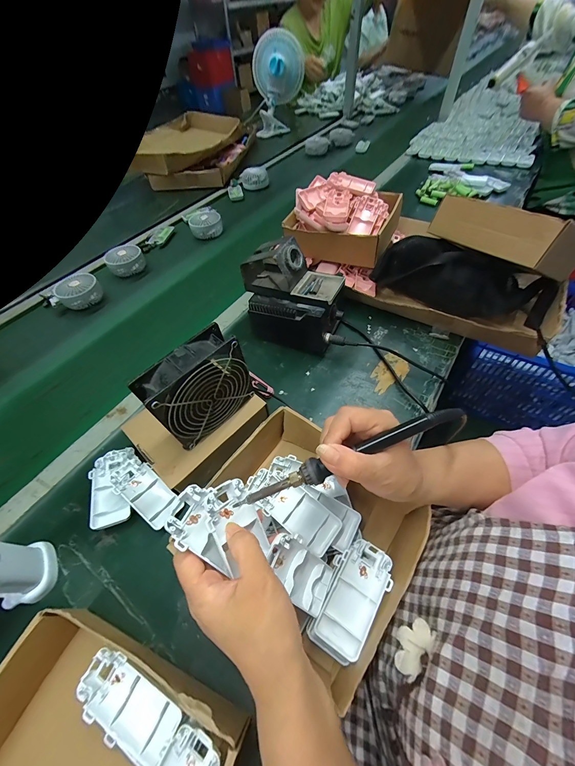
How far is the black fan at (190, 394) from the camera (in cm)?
35.5
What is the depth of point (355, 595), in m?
0.276
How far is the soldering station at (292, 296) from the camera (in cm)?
51.0
